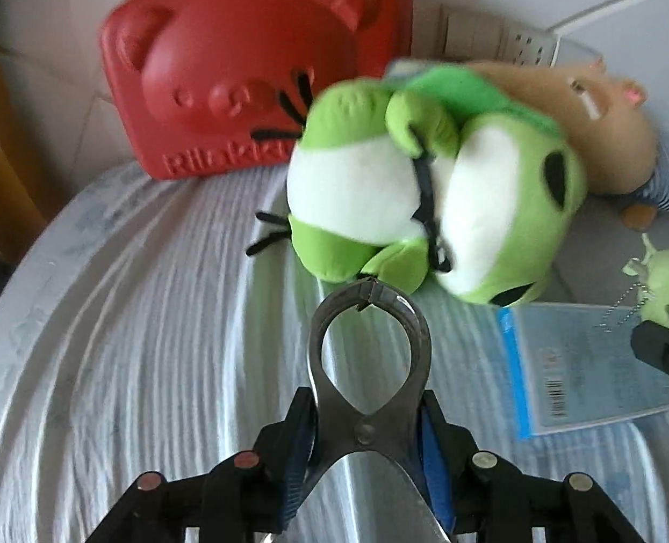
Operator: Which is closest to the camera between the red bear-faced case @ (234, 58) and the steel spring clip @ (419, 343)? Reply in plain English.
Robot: When the red bear-faced case @ (234, 58) and the steel spring clip @ (419, 343) are compared by distance to the camera, the closer is the steel spring clip.
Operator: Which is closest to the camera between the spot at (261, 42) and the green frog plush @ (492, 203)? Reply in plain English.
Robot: When the spot at (261, 42) and the green frog plush @ (492, 203) are compared by distance to the camera, the closer is the green frog plush @ (492, 203).
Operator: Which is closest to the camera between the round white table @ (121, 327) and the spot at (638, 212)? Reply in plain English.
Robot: When the round white table @ (121, 327) and the spot at (638, 212) are compared by distance to the camera, the closer is the round white table @ (121, 327).
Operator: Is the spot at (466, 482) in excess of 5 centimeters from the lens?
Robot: yep
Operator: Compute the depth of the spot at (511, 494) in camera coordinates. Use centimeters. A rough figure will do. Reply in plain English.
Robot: The spot at (511, 494) has a depth from the camera of 5 centimeters.
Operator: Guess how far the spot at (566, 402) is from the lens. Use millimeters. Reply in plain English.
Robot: Measured from the camera, the spot at (566, 402) is 159 millimeters away.
